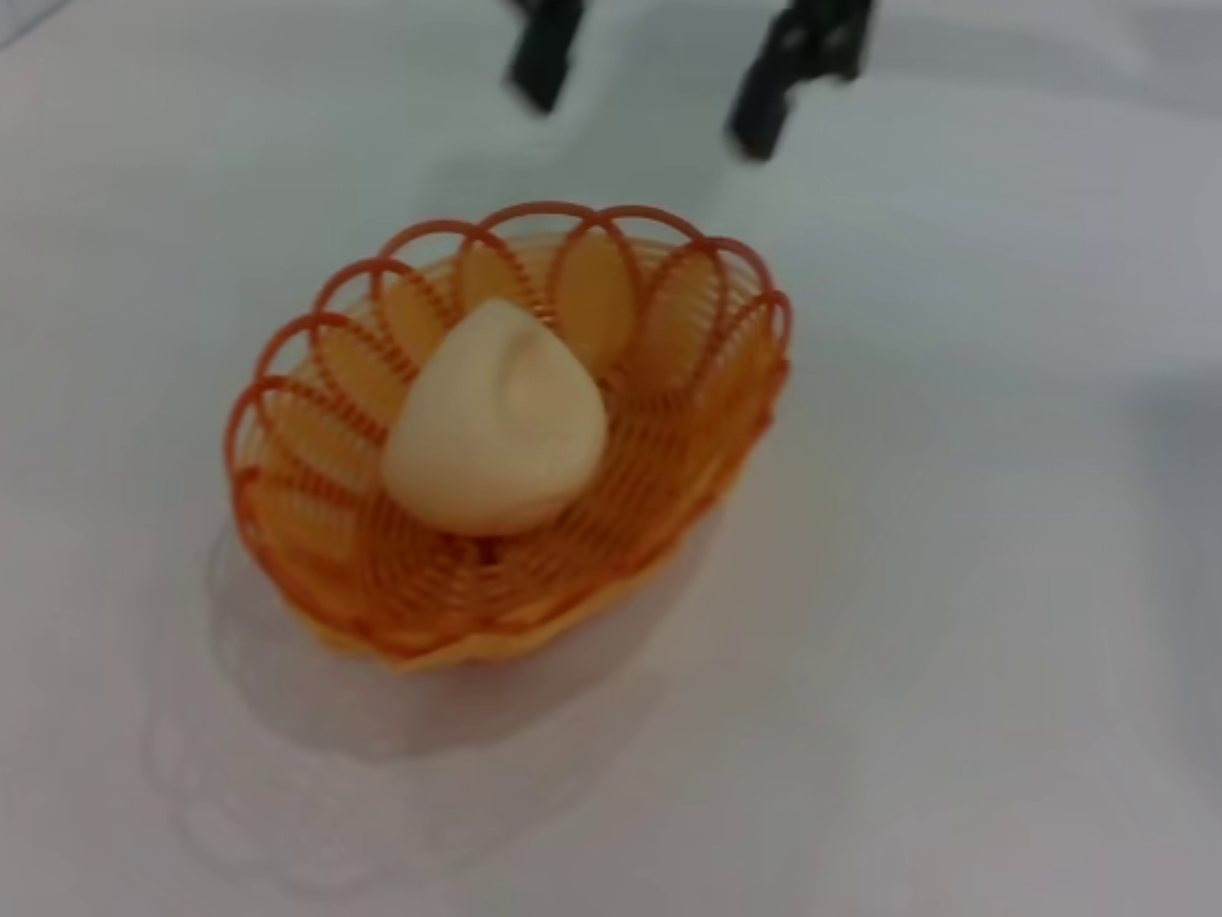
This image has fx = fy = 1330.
The pastry is approximately 6.0 cm in width.
From where the picture was taken, the basket is about 30.4 cm away.
Along the camera's viewing axis, the pastry is 32.7 cm out.
The 3D distance between the basket at (317, 592) and the pastry at (498, 426) comes to 6.0 cm.
